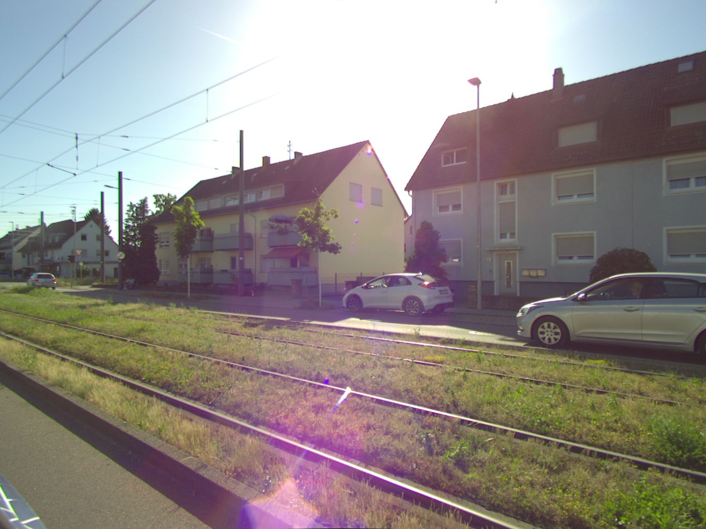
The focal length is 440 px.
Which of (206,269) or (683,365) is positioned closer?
(683,365)

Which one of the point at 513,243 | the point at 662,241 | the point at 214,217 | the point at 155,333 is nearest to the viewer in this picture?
the point at 155,333

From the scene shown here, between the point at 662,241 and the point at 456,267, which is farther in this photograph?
the point at 456,267

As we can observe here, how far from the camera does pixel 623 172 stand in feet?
63.3

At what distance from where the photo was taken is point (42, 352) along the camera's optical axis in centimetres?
841

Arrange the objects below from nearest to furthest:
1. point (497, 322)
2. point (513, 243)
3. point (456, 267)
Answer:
point (497, 322) < point (513, 243) < point (456, 267)

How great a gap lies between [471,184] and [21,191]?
3214 cm

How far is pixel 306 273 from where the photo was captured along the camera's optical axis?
30725 mm

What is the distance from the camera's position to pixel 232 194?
42.5 metres

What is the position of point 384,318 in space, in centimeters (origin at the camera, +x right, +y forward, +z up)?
(114, 1606, -191)

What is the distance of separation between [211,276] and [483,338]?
33120 mm

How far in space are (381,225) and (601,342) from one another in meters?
29.6

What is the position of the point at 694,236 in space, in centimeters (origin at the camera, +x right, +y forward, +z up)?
(1368, 1796, 108)

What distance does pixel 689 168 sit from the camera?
18084mm

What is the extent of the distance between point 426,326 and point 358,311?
342 centimetres

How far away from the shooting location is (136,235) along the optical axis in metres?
40.9

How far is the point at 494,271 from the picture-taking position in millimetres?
22868

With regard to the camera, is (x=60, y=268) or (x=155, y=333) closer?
(x=155, y=333)

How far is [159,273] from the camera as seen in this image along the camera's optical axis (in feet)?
152

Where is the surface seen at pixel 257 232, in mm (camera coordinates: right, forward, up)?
(-7828, 35828, 2501)

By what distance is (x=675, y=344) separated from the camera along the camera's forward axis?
731 cm

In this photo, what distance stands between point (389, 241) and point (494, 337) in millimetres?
27309

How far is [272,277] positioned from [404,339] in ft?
79.0
